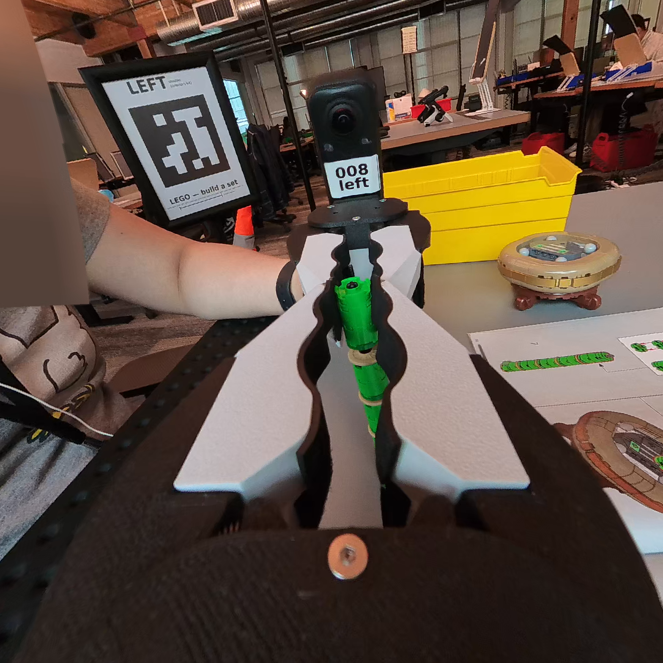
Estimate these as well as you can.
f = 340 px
the yellow bin at column 489, row 203 distance to camera: 0.393 m
the point at column 637, row 107 distance to camera: 2.840 m
measured depth of the point at column 175, row 134: 0.730 m
point-to-point distance the yellow bin at column 489, row 203–the point at column 637, row 107: 4.059 m
